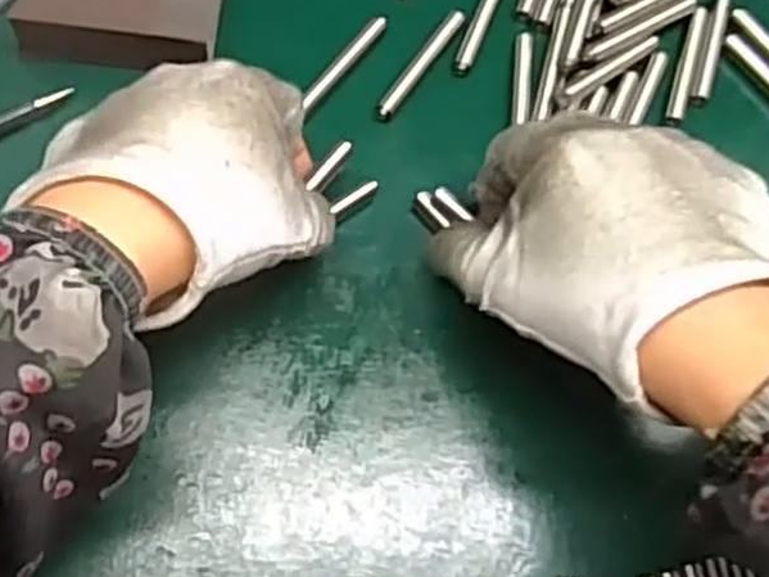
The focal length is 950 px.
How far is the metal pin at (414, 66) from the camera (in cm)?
37.9
